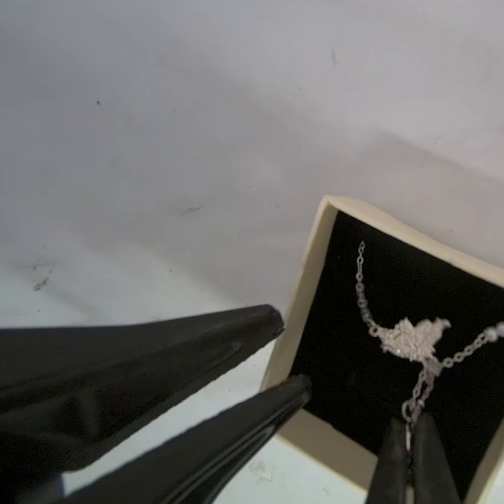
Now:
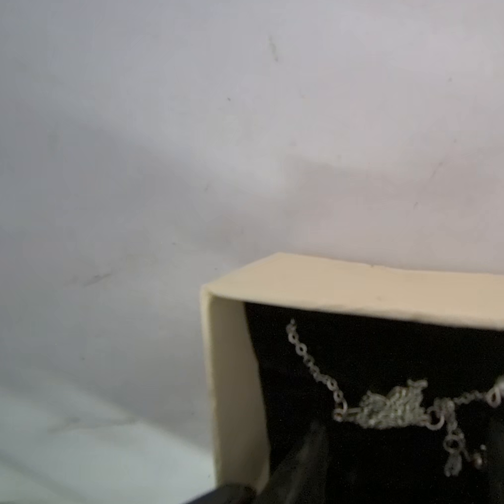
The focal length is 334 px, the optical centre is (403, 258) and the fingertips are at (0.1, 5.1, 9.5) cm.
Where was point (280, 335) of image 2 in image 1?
[351, 250]
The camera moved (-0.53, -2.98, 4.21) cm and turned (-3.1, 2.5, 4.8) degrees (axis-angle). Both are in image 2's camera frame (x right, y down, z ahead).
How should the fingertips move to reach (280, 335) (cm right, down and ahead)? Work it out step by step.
Match in image 1: (351, 250)
Lens distortion: small
With the camera's turn undone = (351, 250) rotated by (3.1, -2.5, -4.8) degrees = (335, 237)
Disparity in y = 237 - 335 = -98 px
Pixels from centre = 237 - 258 = -21 px
Depth = (focal length × move down - pixels from centre × move ahead) / disparity = (334 × (-2.98) - (-21) × 4.21) / (-98) = (-995.32 - (-88.41)) / (-98) = -906.91 / (-98) = 9.3 cm
Right of the camera = (x - centre x) × depth / focal length = (280 - 403) × 9.3 / 334 = -3.4 cm
Down from the camera = (y - centre y) × depth / focal length = (335 - 258) × 9.3 / 334 = 2.1 cm
From the fingertips = (right, down, depth) - fingertips = (-3.4, 2.1, 9.3) - (0.1, 5.1, 9.5) = (-3.5, -3.0, -0.2) cm
Between the fingers? no
